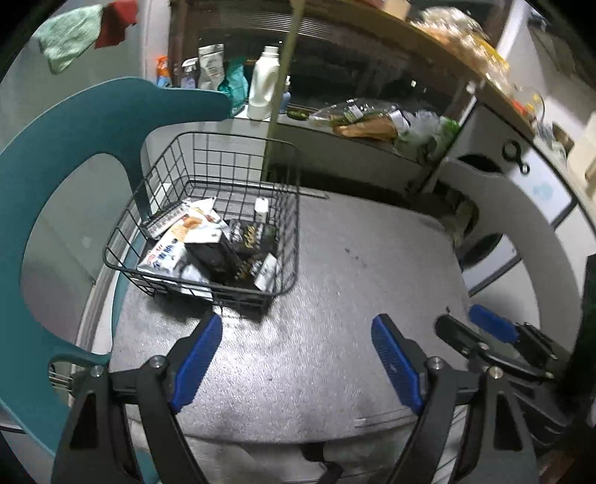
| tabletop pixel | (335,298) |
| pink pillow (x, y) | No pink pillow in view |
